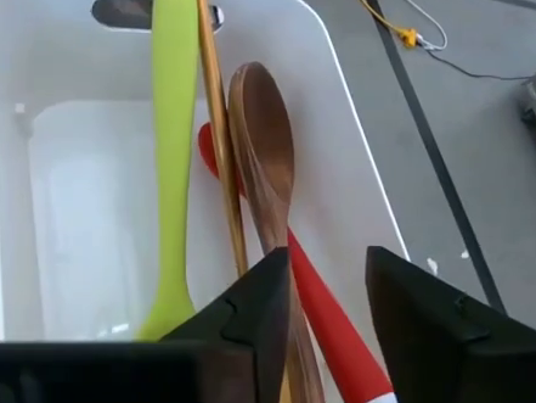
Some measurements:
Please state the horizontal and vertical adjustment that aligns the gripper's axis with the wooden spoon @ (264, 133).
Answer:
Left 2.1 cm; up 2.2 cm.
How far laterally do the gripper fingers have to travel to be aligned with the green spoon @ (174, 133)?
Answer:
Left 5.2 cm.
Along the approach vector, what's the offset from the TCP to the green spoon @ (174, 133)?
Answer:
4.6 cm.
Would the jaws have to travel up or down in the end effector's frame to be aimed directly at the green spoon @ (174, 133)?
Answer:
Up.
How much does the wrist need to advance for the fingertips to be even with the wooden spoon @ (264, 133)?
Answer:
6.7 cm.
